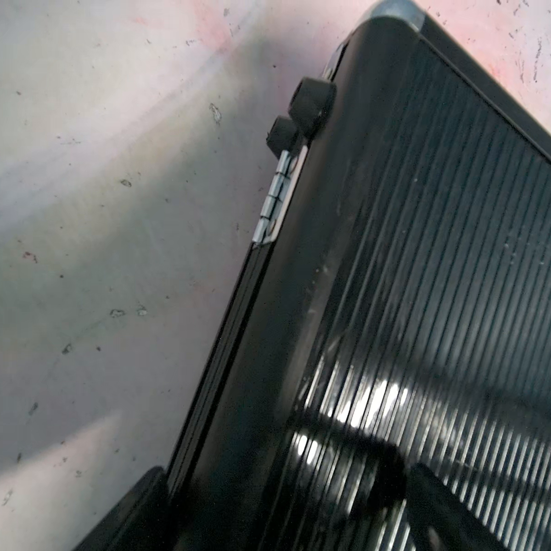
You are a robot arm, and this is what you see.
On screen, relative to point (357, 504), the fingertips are higher.
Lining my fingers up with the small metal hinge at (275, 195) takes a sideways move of 0.5 cm to the left.
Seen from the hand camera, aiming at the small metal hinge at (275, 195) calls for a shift up.
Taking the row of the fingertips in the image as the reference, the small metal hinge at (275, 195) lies above it.
